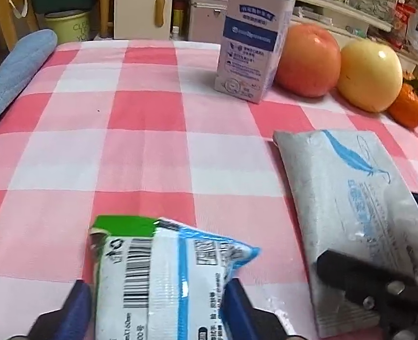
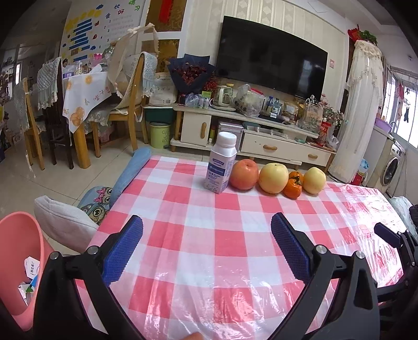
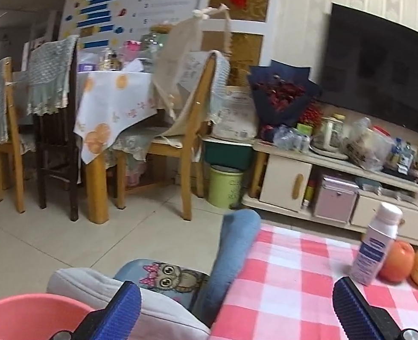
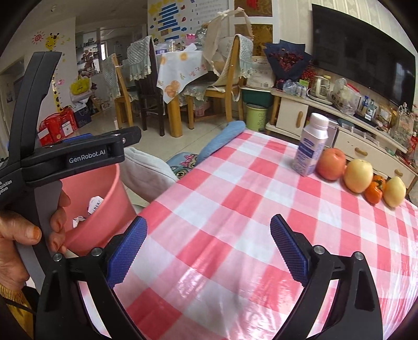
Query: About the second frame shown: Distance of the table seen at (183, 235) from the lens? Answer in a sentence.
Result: Its depth is about 25.8cm.
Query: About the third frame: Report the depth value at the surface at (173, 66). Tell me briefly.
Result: Maybe 110.9cm.
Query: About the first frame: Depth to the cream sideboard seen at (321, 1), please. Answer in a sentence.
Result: I'd estimate 115.9cm.
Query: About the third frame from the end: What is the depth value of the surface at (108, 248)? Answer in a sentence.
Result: It's 6.7cm away.
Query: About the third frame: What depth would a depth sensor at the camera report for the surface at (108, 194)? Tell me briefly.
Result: Maybe 161.6cm.
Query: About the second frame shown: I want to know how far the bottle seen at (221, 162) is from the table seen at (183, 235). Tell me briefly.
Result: Close to 16.5cm.
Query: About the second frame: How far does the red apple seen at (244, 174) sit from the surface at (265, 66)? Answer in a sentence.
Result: I get 147.0cm.
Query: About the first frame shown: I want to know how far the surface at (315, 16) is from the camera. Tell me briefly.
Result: Depth: 123.8cm.
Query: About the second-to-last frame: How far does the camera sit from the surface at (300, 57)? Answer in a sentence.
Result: Its depth is about 152.5cm.
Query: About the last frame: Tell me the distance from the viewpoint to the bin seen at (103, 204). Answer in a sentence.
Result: I'd say 19.3cm.
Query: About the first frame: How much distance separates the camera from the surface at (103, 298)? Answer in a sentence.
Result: The surface at (103, 298) sits about 9.2cm away.
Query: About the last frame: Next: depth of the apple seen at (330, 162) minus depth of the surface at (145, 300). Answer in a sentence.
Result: It's 14.0cm deeper.
